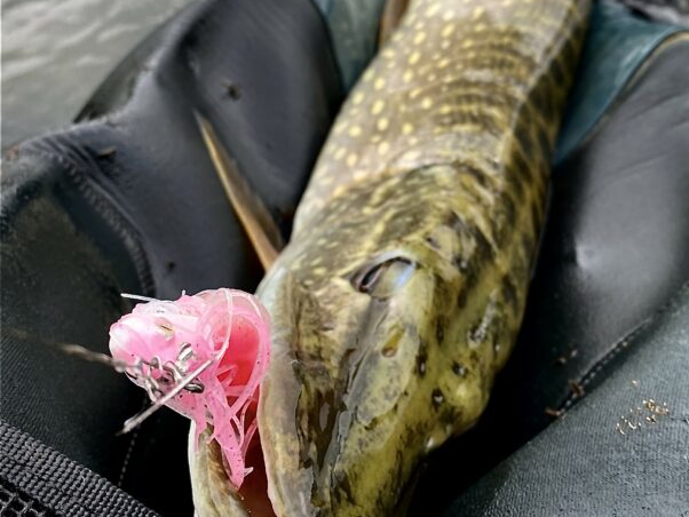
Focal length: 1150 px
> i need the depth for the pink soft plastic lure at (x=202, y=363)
31.8 centimetres
